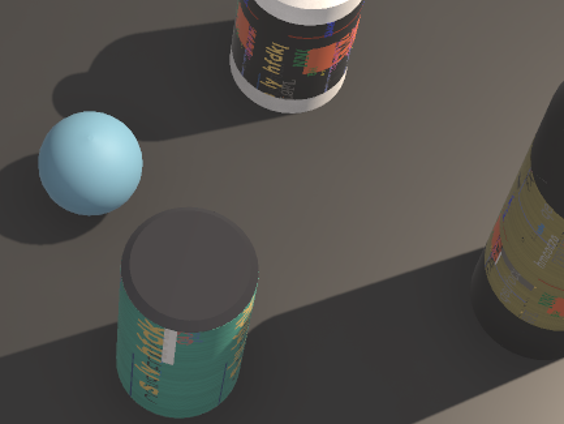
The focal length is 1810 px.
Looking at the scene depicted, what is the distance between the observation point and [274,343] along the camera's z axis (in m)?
0.978

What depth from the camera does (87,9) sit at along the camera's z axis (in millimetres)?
1064

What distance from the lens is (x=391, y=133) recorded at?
104.6 cm

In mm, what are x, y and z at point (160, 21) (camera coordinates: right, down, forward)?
(-71, -112, 1065)

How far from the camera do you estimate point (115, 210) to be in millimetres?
1005

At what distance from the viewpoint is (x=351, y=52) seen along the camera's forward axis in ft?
3.390

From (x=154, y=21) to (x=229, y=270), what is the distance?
0.253 m

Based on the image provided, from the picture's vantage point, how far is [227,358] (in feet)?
2.940

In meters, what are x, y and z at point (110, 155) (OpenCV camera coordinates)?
(-0.091, -0.030, 0.960)

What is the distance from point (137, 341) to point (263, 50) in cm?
20.0

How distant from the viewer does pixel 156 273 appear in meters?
0.855

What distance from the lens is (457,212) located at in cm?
102.6

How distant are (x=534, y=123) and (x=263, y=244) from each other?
180 millimetres
